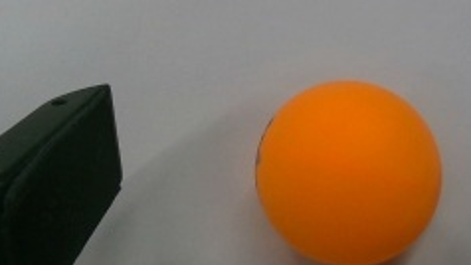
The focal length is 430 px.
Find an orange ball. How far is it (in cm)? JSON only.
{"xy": [349, 161], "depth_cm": 8.0}
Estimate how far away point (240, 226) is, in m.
0.11
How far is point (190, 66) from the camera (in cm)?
13.1
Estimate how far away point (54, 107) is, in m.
0.08
